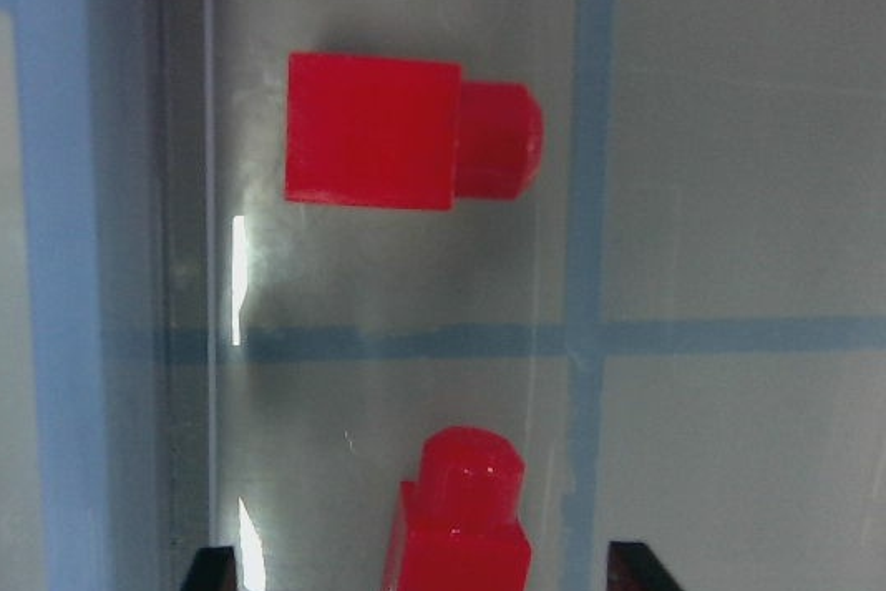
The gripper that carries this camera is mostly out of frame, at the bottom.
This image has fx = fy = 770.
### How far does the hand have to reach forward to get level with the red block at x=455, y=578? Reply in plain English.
Roughly 34 millimeters.

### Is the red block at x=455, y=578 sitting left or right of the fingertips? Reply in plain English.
The red block at x=455, y=578? right.

